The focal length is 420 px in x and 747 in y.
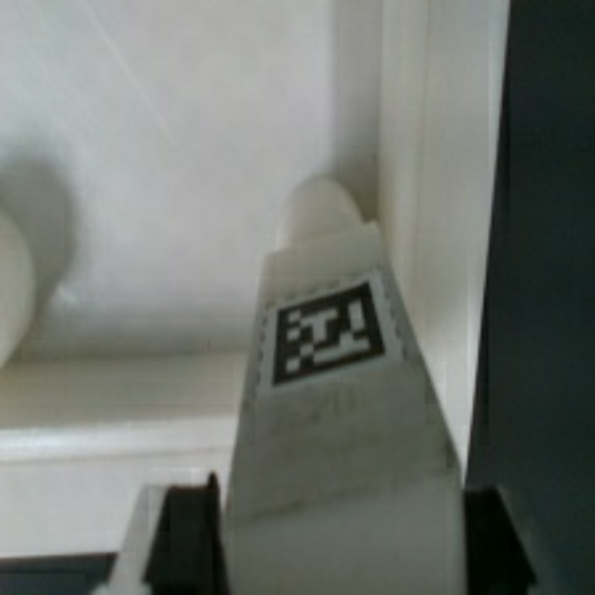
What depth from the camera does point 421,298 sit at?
0.406 ft

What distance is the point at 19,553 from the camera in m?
0.138

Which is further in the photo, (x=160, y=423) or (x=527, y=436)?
(x=527, y=436)

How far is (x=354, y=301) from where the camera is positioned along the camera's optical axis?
0.286 feet

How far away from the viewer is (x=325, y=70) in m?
0.134

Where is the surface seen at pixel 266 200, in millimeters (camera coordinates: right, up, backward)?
(-12, 18, -142)

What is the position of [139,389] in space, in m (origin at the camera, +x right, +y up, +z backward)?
(-0.054, -0.018, -0.141)

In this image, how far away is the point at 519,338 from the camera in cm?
15.8

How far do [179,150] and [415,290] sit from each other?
7.9 cm

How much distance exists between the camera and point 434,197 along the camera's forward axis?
117mm

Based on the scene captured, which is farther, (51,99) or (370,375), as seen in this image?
(51,99)

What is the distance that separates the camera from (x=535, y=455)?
17.0 cm

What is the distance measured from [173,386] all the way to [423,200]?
0.087 meters

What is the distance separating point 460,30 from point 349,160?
0.043 m

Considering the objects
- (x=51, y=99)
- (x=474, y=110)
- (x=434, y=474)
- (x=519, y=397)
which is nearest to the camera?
(x=434, y=474)

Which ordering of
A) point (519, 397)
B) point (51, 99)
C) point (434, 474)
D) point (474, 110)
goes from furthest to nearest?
1. point (519, 397)
2. point (51, 99)
3. point (474, 110)
4. point (434, 474)

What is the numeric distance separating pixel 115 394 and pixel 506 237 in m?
0.138

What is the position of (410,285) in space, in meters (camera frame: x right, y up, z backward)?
(0.032, 0.001, -0.123)

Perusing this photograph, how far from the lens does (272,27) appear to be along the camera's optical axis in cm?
13.1

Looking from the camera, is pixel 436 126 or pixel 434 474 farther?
pixel 436 126

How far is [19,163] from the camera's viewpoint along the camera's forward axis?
13.7 cm

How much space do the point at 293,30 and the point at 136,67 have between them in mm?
49

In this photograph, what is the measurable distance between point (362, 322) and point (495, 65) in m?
0.060
